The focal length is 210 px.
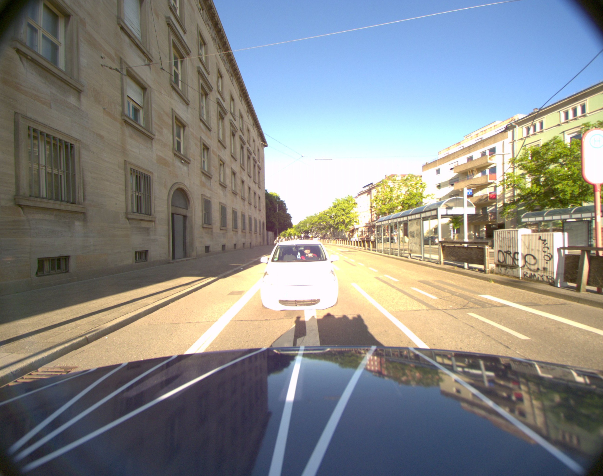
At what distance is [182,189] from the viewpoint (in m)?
13.0

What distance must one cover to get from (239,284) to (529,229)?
119 feet

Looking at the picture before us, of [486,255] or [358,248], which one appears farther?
[358,248]

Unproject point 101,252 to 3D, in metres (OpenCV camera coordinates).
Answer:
(-7.40, 0.44, 7.80)

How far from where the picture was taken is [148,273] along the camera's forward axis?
9.33 meters

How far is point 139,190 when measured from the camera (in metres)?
10.2

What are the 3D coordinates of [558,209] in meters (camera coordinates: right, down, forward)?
(25.39, -3.03, 20.99)

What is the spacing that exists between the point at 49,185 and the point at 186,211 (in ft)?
25.2

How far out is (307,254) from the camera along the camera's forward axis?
597 centimetres

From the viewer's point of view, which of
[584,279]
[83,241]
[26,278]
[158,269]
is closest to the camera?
[584,279]

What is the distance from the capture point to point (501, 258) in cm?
655

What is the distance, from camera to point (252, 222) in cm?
3034

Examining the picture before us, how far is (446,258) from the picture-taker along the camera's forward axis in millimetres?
9111

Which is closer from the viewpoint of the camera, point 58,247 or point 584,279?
point 584,279

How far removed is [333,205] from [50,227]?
64.1 metres

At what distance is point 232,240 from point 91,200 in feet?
48.3

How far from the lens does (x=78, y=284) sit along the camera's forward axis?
275 inches

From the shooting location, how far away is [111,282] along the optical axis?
7.49 metres

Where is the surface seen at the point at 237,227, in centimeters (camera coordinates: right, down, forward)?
(-720, -144, 2331)

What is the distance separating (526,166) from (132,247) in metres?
33.0

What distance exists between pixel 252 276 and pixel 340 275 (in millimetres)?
3916

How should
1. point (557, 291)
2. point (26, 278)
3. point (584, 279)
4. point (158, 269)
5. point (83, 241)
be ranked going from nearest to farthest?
point (584, 279) < point (557, 291) < point (26, 278) < point (83, 241) < point (158, 269)

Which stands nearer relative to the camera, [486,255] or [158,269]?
[486,255]
